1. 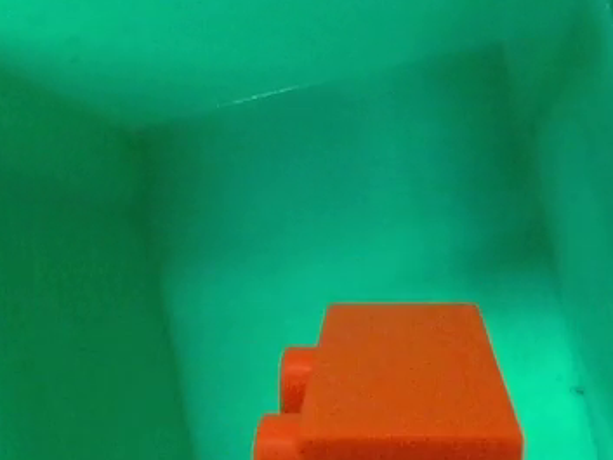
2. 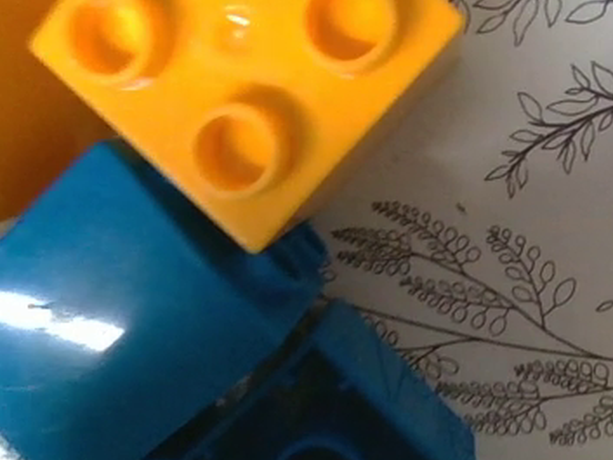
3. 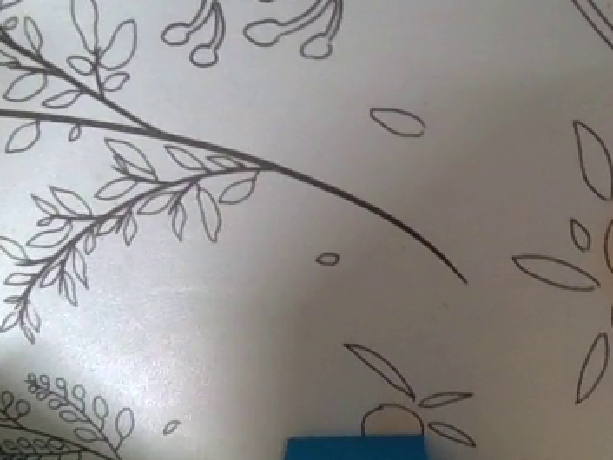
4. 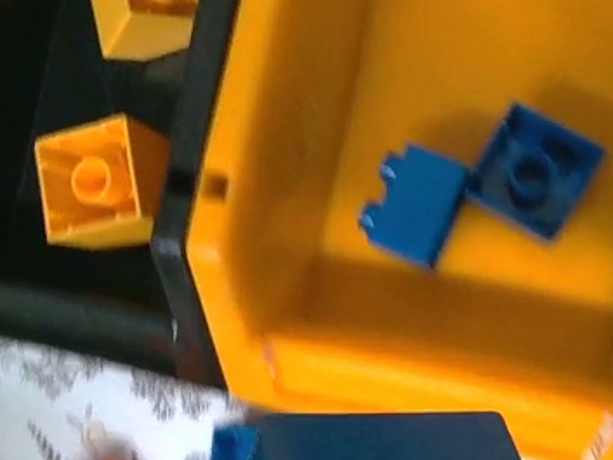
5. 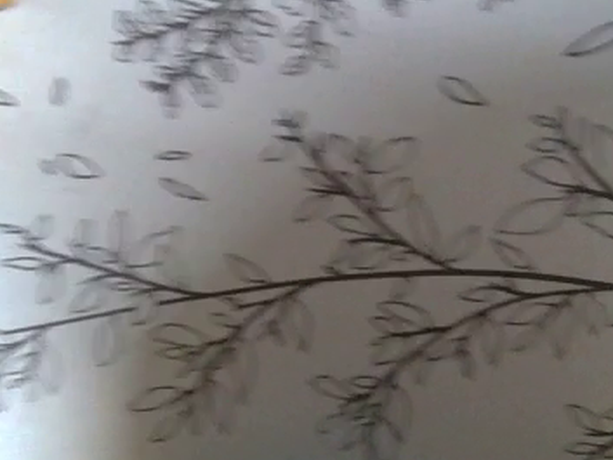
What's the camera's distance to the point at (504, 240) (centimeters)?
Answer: Around 8.4 cm
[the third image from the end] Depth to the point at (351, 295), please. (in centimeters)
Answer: Around 8.9 cm
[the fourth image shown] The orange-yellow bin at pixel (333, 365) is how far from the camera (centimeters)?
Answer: Around 18.3 cm
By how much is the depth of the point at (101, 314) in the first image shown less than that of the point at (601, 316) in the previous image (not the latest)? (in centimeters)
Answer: 5.9 cm
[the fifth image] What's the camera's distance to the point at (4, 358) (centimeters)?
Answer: Around 9.8 cm
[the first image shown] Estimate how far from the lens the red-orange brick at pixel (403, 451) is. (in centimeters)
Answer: Around 5.5 cm
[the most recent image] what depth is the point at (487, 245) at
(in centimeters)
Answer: Around 8.4 cm
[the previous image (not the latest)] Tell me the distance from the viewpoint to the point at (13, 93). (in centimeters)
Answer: Around 25.8 cm
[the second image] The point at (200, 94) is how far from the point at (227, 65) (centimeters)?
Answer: Around 0.4 cm
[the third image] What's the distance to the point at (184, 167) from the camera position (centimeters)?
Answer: Around 8.9 cm
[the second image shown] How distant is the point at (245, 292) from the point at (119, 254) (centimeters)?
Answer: Around 1.5 cm
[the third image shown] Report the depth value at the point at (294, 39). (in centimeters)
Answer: Around 8.3 cm
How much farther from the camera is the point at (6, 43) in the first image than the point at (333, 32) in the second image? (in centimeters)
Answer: 5.9 cm
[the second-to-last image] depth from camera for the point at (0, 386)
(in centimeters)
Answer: Around 26.3 cm
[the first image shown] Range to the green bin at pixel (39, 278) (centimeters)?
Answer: Around 12.8 cm
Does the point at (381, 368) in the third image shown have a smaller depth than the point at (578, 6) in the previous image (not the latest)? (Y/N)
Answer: Y
